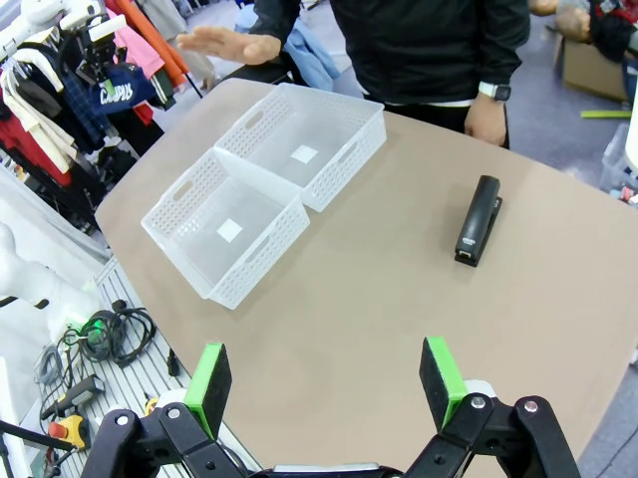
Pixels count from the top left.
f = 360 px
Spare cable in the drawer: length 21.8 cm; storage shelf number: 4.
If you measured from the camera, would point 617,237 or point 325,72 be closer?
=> Point 617,237
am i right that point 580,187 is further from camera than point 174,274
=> No
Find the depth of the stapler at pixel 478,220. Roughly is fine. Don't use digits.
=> Seventeen inches
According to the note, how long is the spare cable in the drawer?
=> 21.8 cm
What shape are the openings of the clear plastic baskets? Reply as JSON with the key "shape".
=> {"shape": "rectangular"}
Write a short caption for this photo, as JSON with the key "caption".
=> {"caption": "A robot gripper faces a table with two clear baskets and a stapler while a person stands nearby"}
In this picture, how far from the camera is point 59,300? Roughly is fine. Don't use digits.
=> Thirty-one inches
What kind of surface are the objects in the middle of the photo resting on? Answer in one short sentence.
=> They are resting on a plain tan tabletop.
